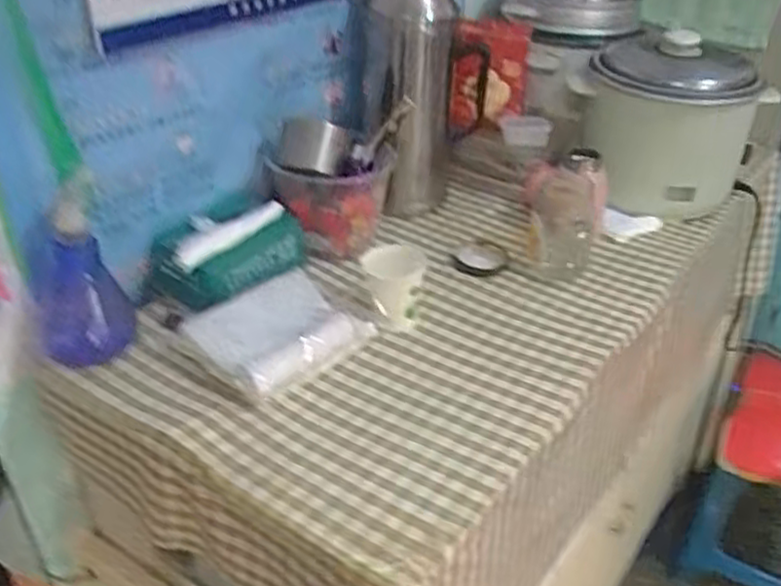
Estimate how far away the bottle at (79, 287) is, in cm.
80.8
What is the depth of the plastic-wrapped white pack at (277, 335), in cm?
86.3
